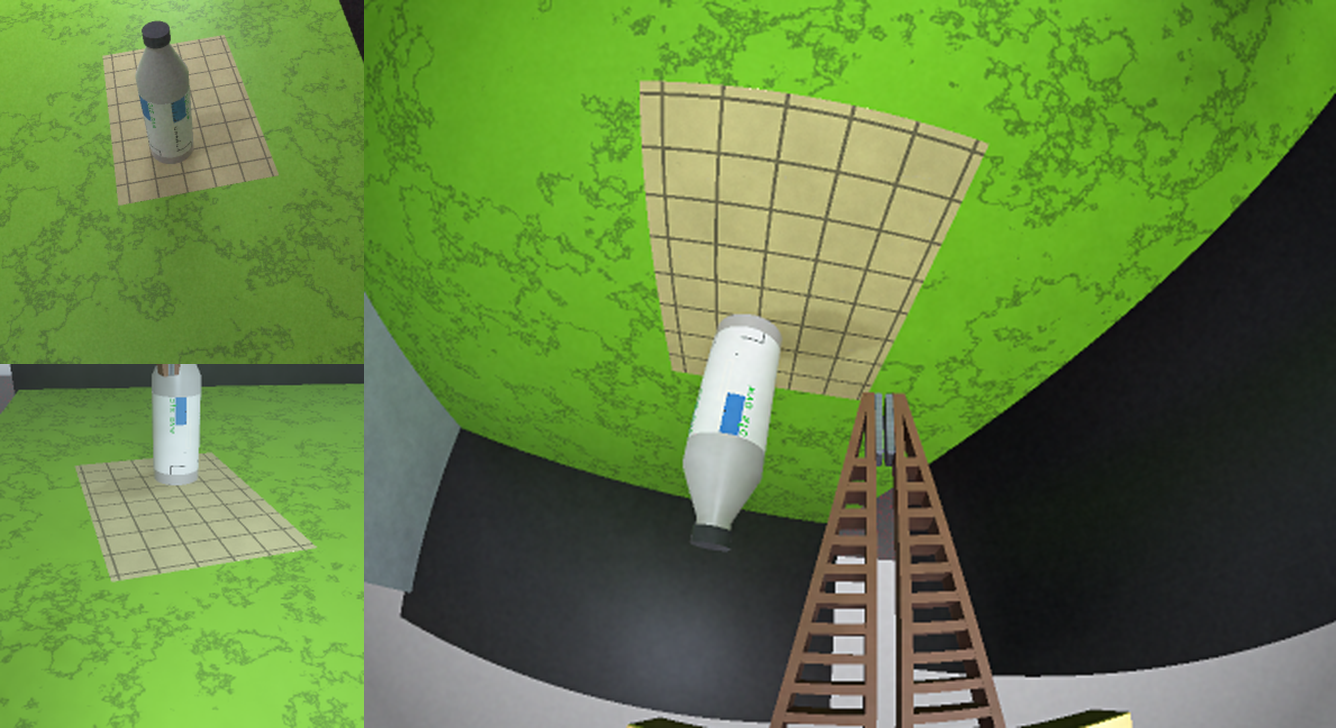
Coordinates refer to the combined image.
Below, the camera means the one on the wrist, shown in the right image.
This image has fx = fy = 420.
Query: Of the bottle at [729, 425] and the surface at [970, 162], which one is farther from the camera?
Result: The bottle at [729, 425], I'd say.
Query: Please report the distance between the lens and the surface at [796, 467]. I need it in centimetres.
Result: 64.9 cm from the camera.
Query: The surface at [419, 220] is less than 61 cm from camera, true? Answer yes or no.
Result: Yes.
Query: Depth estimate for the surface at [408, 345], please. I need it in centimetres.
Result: Approximately 41.9 cm.
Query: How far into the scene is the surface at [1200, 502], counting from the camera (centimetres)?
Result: Maybe 35.8 cm.
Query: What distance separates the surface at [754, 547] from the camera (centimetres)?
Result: It's about 83.7 cm away.
